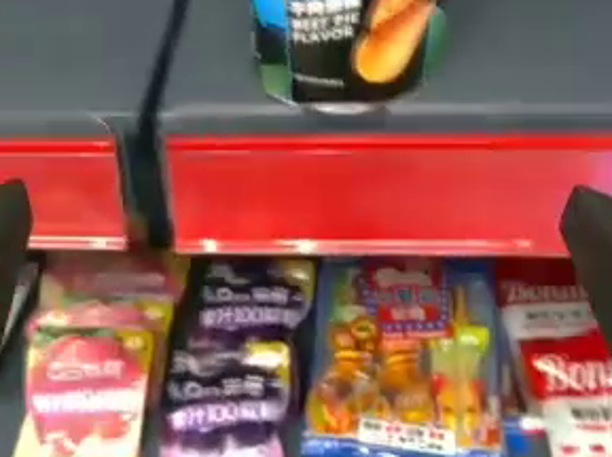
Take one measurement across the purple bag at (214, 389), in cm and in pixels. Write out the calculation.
True span ≈ 10.4 cm
Opposite edges: (168, 384), (288, 397)
Apparent span = √((288 - 168)² + (397 - 384)²) = 121 px
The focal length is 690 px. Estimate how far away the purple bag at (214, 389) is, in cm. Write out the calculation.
Distance = focal length · true span / apparent span = 690 · 10.4 / 121 = 59.3 cm
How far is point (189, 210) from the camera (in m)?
0.228
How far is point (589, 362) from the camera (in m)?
0.548
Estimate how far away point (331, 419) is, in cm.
54.6
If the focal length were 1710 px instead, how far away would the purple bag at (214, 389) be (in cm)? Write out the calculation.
Distance = focal length · true span / apparent span = 1710 · 10.4 / 121 = 147.0 cm
